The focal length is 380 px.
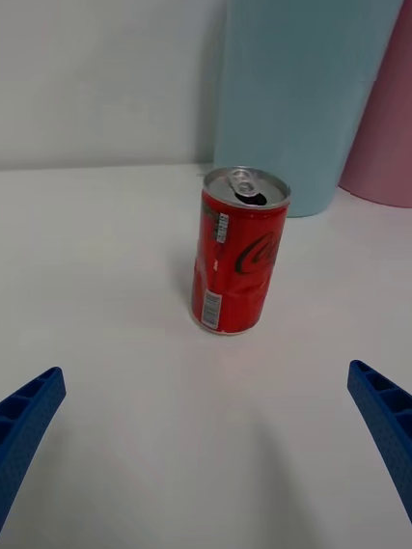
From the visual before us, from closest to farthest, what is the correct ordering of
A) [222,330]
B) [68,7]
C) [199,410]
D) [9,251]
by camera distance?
[199,410], [222,330], [9,251], [68,7]

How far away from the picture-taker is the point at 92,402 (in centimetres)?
21.4

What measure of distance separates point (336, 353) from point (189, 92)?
1.144 ft

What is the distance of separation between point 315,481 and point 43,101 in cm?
43.8

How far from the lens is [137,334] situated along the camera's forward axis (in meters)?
0.26

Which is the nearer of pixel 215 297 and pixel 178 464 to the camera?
pixel 178 464

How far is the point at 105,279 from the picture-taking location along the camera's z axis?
1.000ft

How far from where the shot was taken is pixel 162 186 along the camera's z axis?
1.450ft

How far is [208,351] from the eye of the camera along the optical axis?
9.94 inches

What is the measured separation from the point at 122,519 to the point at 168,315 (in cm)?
13.5

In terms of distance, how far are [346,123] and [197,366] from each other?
274 mm

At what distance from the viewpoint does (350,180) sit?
471 mm

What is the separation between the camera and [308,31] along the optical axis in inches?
12.00

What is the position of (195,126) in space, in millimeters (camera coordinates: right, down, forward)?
(-13, -187, 477)

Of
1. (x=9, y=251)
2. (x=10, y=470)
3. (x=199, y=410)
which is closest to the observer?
(x=10, y=470)

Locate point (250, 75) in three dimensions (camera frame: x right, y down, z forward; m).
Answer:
(0.041, -0.184, 0.346)

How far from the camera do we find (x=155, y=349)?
0.25 metres

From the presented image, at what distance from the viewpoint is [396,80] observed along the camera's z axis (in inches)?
15.38

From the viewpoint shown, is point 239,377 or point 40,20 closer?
point 239,377

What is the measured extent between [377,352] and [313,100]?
0.23 metres

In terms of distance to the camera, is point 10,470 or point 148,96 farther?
point 148,96

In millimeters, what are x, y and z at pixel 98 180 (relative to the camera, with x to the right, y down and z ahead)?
(-124, -109, 439)

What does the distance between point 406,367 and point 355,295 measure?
76 millimetres
